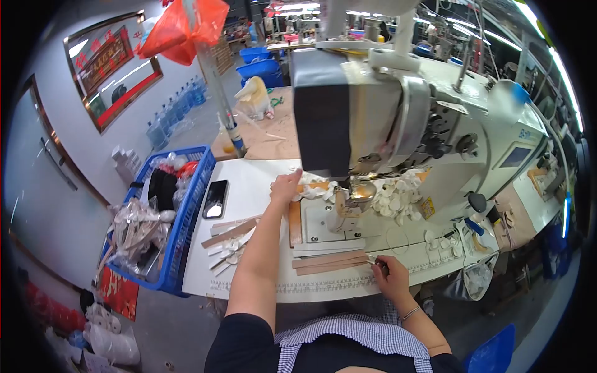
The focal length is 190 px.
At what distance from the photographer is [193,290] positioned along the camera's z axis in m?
0.41

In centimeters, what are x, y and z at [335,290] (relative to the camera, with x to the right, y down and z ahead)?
(9.0, 24.1, 39.8)

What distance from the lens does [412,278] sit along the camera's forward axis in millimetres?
379

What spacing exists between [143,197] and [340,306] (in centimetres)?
93.2

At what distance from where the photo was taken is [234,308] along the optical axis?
275mm

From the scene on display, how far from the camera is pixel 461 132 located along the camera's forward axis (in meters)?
0.16

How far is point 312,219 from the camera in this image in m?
0.51

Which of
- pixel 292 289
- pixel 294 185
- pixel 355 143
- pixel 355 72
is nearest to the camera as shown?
pixel 355 72

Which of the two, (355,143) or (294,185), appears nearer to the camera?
(355,143)

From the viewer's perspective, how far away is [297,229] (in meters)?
0.51

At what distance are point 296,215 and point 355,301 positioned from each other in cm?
36.5

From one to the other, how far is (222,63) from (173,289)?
537.8cm

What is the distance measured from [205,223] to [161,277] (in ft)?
0.75

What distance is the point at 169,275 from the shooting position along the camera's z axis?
423 millimetres

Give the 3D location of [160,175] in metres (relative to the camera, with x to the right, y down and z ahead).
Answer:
(-0.540, -0.050, 0.612)

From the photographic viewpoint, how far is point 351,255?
44.8 cm

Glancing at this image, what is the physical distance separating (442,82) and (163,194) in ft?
2.66

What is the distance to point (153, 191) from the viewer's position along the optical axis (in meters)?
0.57

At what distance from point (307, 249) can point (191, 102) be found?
3.66 m

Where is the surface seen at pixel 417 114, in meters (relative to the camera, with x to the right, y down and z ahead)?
(0.108, -0.066, 0.137)

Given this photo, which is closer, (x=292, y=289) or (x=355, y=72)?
(x=355, y=72)

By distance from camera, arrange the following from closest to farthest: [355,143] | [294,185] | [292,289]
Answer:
[355,143] < [292,289] < [294,185]

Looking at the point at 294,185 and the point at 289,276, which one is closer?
the point at 289,276
